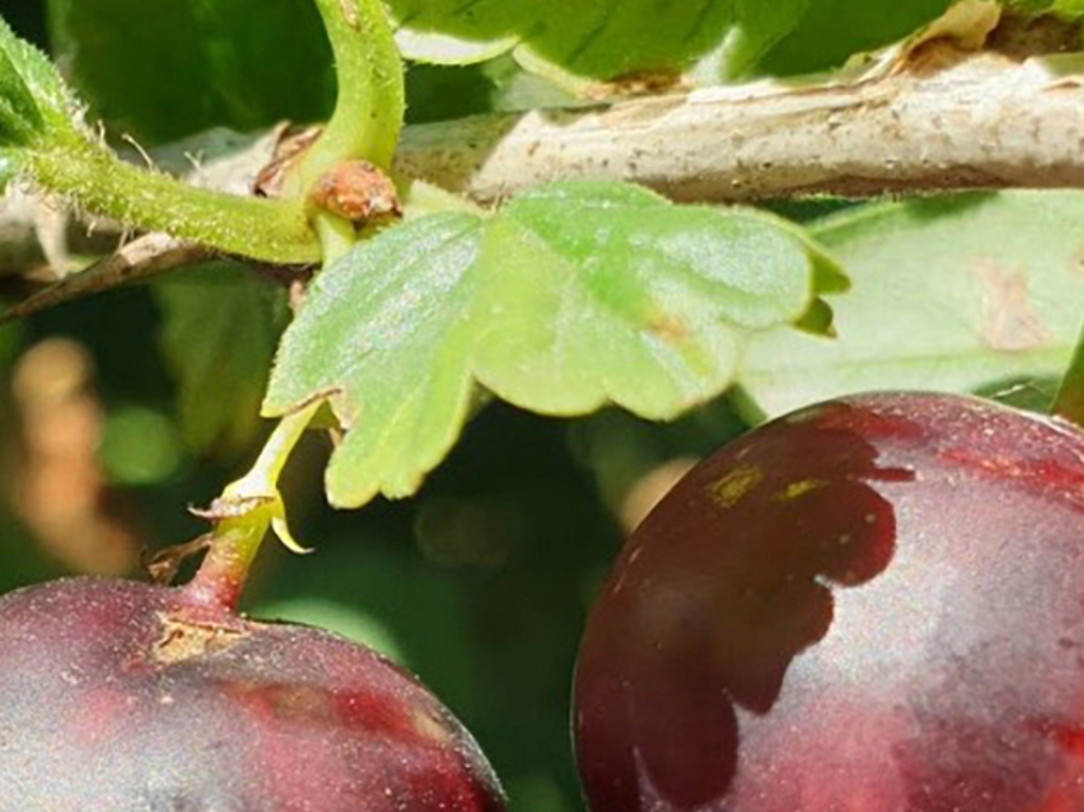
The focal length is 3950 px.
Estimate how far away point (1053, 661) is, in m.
0.094
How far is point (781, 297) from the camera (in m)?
0.095
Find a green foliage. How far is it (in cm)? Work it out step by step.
Location: (533, 318)
Edge pixels: (266, 393), (814, 254)
Apparent size = √((814 − 266)² + (393 − 254)²) = 565 px
True size ≈ 1.4 cm
Distance = focal length × true size / apparent size = 3950 × 1.4 / 565 = 9.8 cm
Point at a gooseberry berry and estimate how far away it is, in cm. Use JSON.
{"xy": [924, 743], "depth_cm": 9.4}
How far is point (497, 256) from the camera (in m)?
0.098
